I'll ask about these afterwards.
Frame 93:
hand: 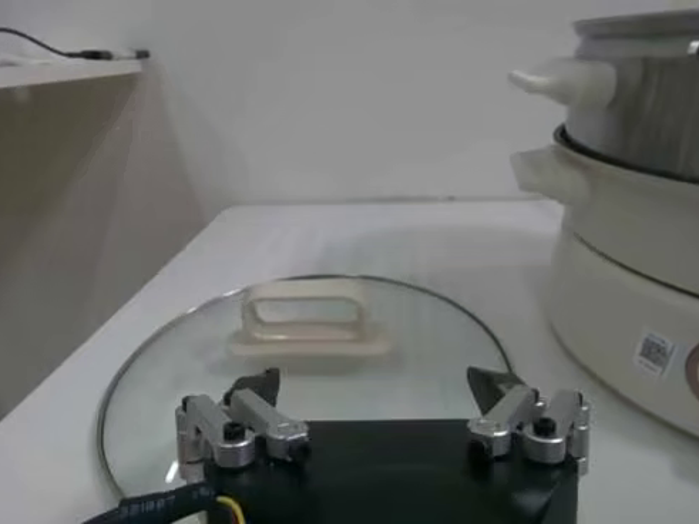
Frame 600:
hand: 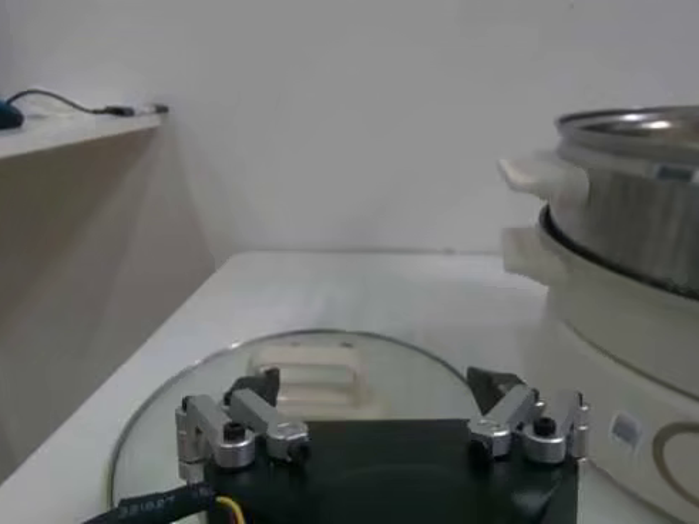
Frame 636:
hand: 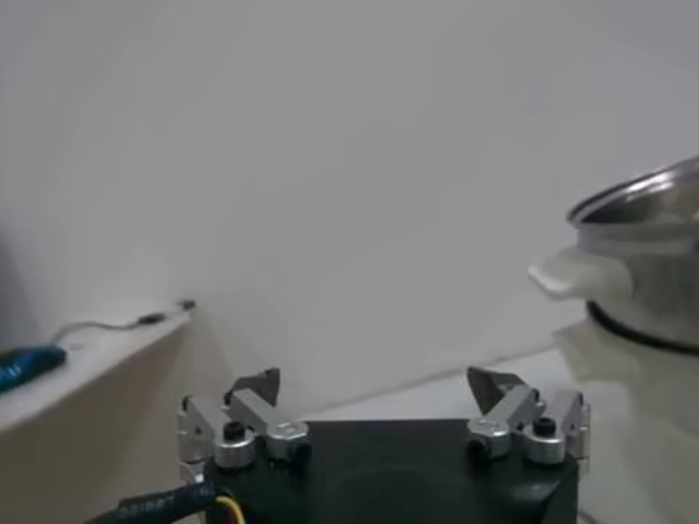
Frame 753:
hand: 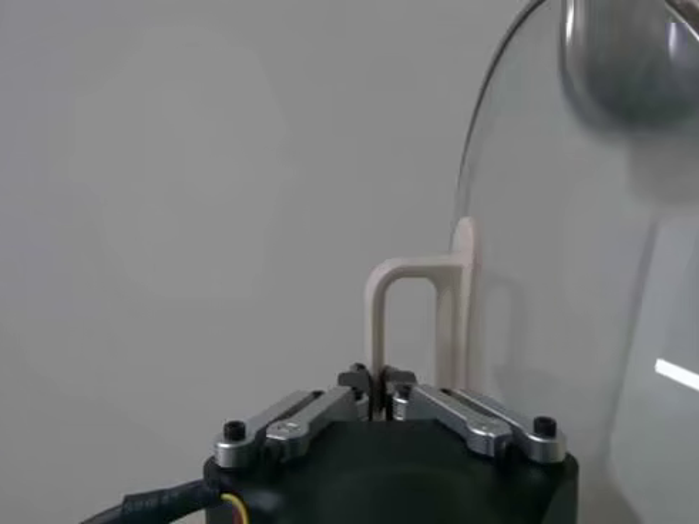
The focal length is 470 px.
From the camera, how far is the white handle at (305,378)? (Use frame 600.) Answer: 34.9 centimetres, roughly.
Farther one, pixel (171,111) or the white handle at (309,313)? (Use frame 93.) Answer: Probably pixel (171,111).
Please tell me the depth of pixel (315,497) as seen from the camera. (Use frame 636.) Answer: That's 13.1 centimetres.
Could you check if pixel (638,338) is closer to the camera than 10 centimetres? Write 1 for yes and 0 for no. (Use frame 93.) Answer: 0
